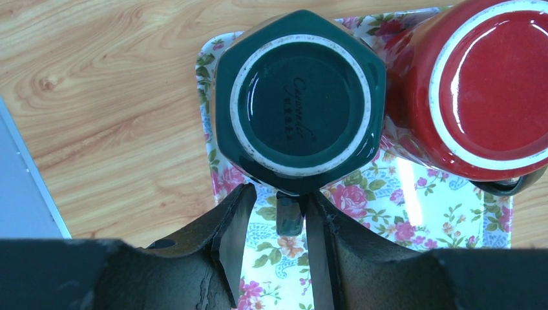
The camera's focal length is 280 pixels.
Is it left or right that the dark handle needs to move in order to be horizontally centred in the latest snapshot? left
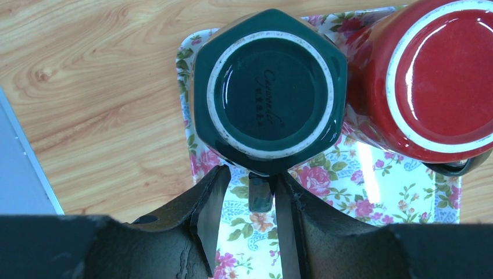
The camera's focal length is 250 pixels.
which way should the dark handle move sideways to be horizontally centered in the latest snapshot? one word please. left
